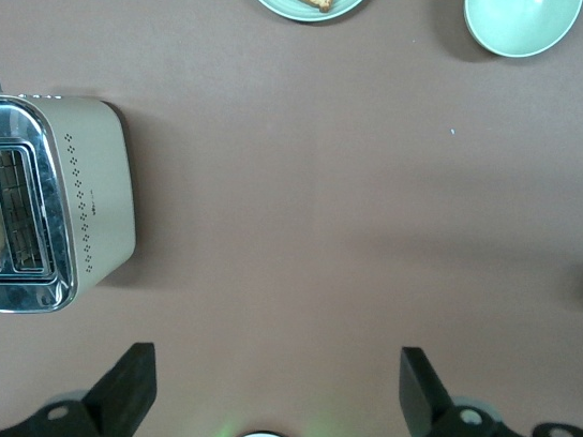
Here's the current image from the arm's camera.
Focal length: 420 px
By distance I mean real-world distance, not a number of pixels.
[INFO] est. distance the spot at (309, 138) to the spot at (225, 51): 16.5 centimeters
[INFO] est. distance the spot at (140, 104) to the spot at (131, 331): 37.0 centimeters
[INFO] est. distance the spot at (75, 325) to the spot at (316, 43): 59.4 centimeters
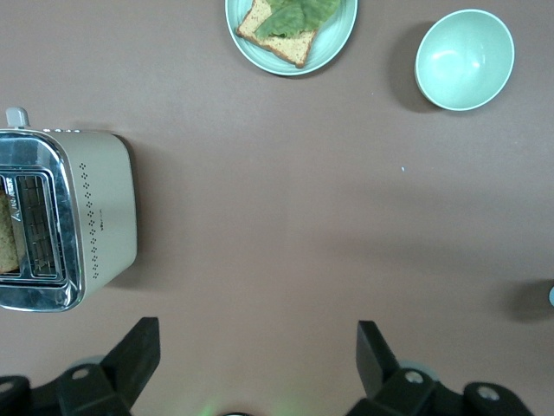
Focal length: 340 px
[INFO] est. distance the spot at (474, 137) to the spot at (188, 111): 47.8 centimeters
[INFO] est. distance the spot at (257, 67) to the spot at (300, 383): 59.7 centimeters
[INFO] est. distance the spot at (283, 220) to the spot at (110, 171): 29.2 centimeters
